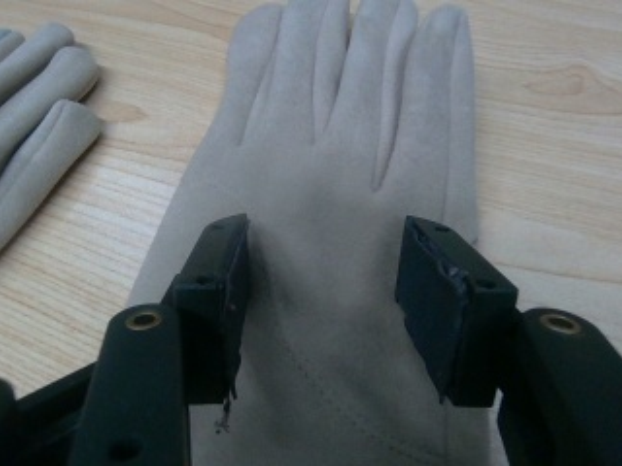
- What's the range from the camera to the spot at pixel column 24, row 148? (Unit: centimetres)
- Roughly 12.8 cm
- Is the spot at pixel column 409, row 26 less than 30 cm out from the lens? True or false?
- True
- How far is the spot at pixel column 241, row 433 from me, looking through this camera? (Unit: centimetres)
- Roughly 8.1 cm
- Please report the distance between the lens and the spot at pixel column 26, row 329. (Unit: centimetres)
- Roughly 10.9 cm
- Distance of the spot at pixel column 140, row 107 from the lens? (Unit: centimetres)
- Roughly 15.3 cm
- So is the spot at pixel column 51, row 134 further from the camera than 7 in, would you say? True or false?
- False
